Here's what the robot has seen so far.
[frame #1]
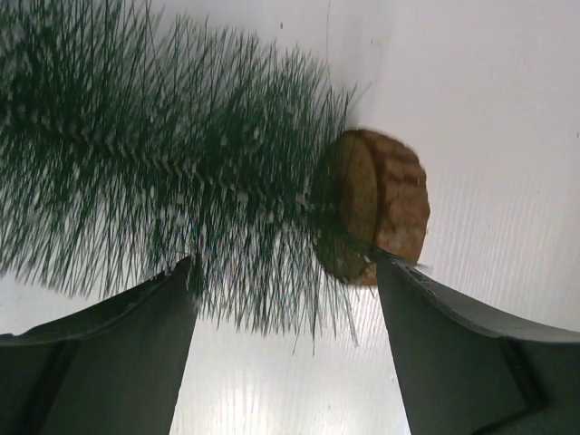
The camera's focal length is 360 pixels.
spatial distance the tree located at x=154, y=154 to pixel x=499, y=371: 18.1 centimeters.
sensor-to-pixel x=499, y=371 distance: 6.3 centimeters.
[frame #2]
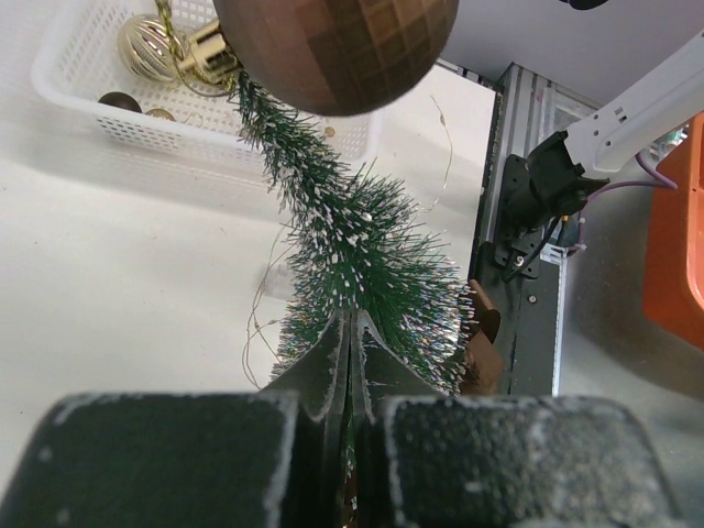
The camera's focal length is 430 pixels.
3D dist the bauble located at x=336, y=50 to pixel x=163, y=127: 40.5 centimeters.
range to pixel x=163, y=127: 42.0 centimeters.
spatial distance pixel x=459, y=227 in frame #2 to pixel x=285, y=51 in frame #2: 54.2 centimeters.
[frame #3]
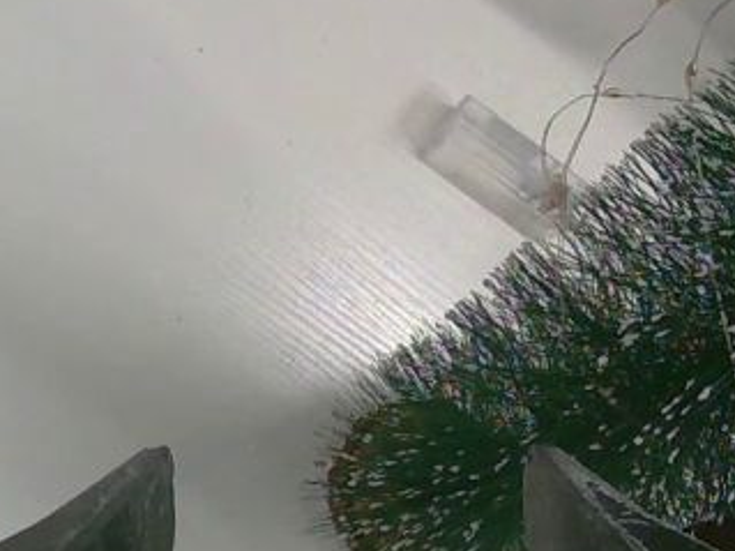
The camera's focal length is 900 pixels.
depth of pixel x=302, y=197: 42.6 centimeters.
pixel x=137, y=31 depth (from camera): 42.0 centimeters.
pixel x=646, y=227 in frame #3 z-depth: 18.1 centimeters.
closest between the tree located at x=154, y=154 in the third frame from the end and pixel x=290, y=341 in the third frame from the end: The tree located at x=154, y=154 in the third frame from the end.
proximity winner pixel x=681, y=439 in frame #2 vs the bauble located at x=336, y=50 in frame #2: The bauble located at x=336, y=50 in frame #2.
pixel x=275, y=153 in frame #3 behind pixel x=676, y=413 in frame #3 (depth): 25.1 centimeters.
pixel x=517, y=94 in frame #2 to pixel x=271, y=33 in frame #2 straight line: 75.7 centimeters.
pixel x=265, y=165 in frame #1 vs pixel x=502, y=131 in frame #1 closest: Pixel x=265, y=165 in frame #1.
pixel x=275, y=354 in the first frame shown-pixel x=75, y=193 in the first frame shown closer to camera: Pixel x=75, y=193 in the first frame shown.
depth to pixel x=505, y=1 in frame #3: 48.6 centimeters.
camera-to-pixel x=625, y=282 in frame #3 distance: 18.6 centimeters.
